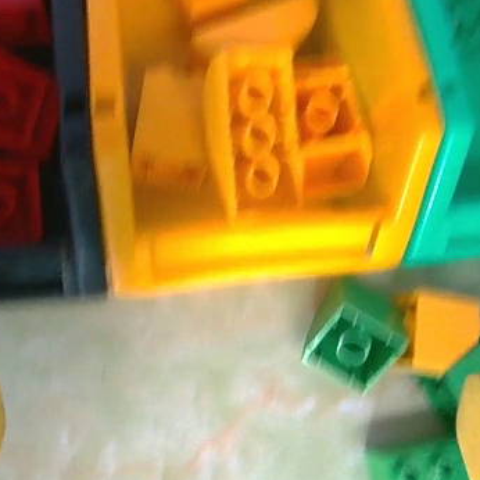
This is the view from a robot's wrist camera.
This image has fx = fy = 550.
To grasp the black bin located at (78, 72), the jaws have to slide left.
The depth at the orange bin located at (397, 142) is 0.209 m.
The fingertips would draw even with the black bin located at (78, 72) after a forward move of 0.106 m.
